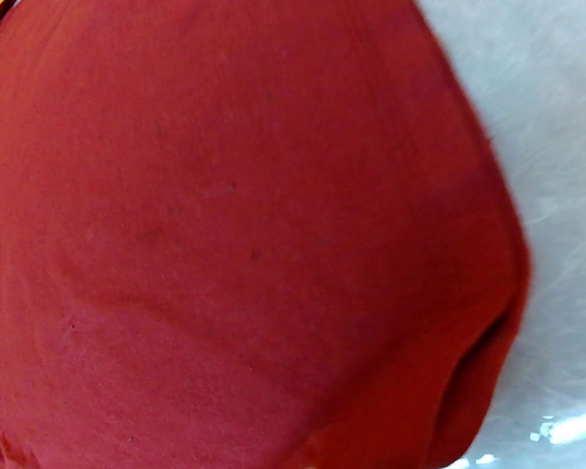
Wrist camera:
**Question:** what is distance of the spot at pixel (238, 54) to the camera
(in mm)
**Answer:** 147

**Question:** How much distance separates the camera from the spot at pixel (269, 356) (mm)?
**Answer:** 134

**Question:** What's the front-to-back distance from the spot at pixel (503, 380) to the spot at pixel (248, 214), relative to the camera (mm)?
**Answer:** 40

